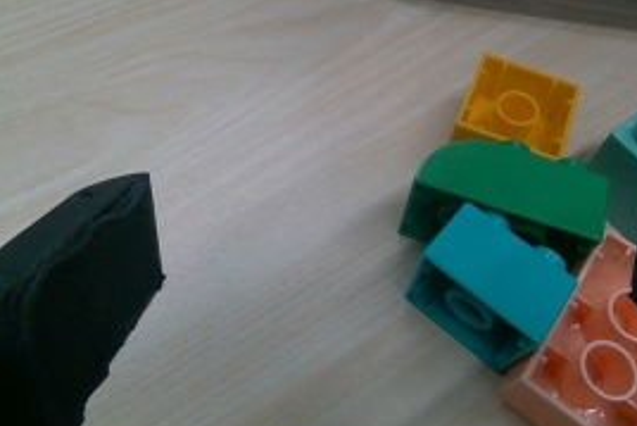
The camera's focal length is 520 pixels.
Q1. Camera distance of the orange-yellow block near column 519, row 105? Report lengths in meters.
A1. 0.161 m.

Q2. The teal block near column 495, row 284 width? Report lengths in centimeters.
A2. 3.2 cm.

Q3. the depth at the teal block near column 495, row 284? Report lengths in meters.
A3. 0.117 m.

